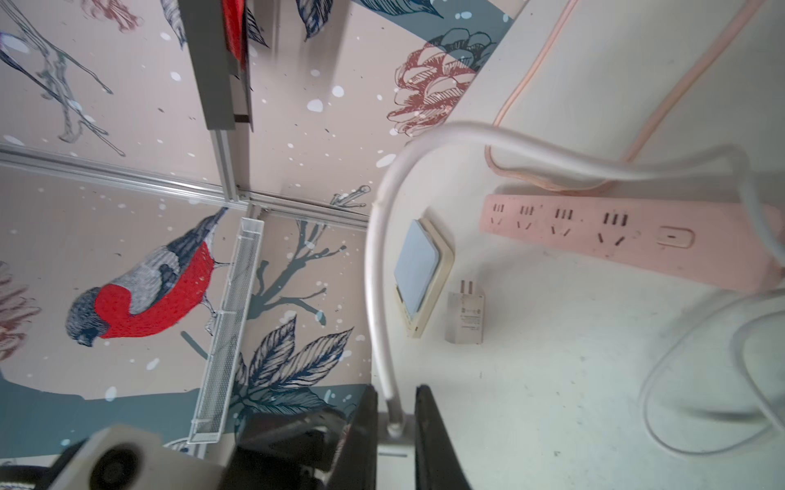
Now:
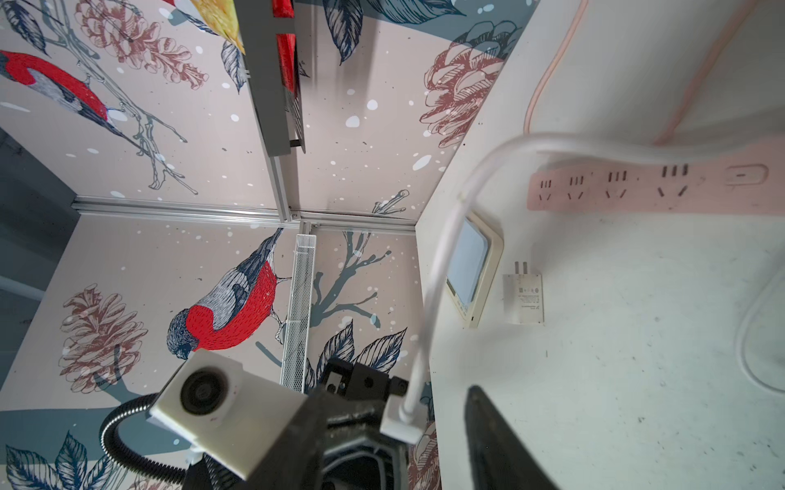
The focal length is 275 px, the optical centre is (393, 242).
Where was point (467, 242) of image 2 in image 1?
[420, 251]
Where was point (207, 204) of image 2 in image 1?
[136, 169]
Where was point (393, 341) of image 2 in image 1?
[337, 340]
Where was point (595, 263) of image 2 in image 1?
[534, 294]
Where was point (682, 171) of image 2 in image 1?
[621, 221]
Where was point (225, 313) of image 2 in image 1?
[146, 296]
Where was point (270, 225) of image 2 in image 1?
[213, 202]
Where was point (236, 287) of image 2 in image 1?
[163, 268]
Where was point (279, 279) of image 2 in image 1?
[216, 264]
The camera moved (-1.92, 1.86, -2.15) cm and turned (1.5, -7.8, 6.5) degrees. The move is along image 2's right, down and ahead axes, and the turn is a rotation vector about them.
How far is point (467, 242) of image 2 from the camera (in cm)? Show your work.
In image 1: (420, 251)
Lens distortion: small
Corrected for the turn = (420, 251) rotated by (-1.5, 7.8, -6.5) degrees = (460, 253)
Disparity in y = 253 − 242 = 11 px
Pixels from centre = 253 − 242 = 11 px
Depth = (focal length × move down − pixels from centre × move ahead) / disparity = (275 × 1.86 − 11 × (-2.15)) / 11 = (511.5 − (-23.65)) / 11 = 535.15 / 11 = 48.6 cm
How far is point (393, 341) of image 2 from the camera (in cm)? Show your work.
In image 1: (337, 340)
Lens distortion: small
Corrected for the turn = (337, 340) rotated by (-1.5, 7.8, -6.5) degrees = (386, 350)
Disparity in y = 350 − 341 = 9 px, too small to triangulate
Estimated depth ≈ 80.7 cm
